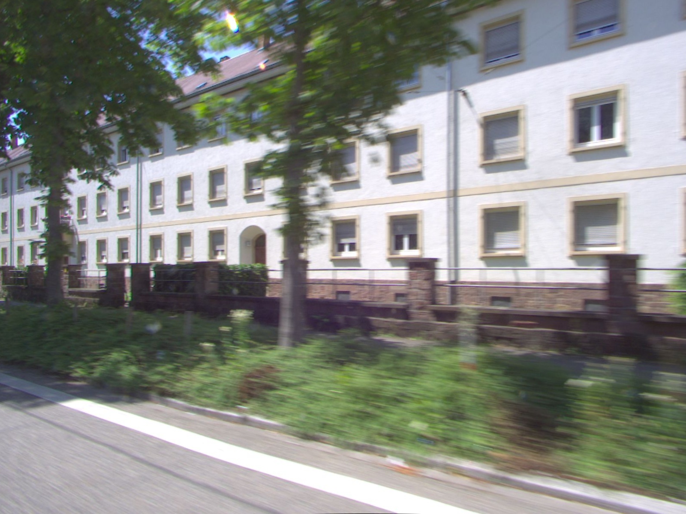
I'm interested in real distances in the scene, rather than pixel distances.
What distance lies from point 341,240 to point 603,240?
9502 millimetres

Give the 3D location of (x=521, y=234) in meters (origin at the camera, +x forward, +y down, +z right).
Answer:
(13.09, -0.70, 5.67)

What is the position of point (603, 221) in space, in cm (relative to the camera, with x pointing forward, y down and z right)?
(1192, -101, 762)

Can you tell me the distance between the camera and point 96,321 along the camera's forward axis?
7.76 metres

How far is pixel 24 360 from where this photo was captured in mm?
7408

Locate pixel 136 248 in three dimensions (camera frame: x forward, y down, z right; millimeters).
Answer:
(26445, -496, -12601)

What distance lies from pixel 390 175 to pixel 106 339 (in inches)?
455

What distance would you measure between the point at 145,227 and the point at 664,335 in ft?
85.2

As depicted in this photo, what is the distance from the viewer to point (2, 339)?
8130 millimetres

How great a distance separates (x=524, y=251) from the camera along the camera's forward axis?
13025mm

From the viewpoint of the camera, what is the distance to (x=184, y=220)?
23617 millimetres

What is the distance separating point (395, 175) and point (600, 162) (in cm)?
674

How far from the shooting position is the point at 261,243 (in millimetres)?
21707

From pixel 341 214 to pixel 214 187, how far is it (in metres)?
8.59

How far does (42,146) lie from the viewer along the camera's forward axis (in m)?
8.64

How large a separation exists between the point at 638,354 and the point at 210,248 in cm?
1982

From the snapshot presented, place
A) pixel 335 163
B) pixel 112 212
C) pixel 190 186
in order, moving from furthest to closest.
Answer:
pixel 112 212, pixel 190 186, pixel 335 163

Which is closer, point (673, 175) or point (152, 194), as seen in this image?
point (673, 175)

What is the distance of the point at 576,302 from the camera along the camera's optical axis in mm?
12090

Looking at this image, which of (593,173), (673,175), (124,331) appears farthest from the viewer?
(593,173)

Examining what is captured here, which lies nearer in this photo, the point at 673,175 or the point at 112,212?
the point at 673,175

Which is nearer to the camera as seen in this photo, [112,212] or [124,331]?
[124,331]

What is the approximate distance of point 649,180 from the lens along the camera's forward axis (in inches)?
440
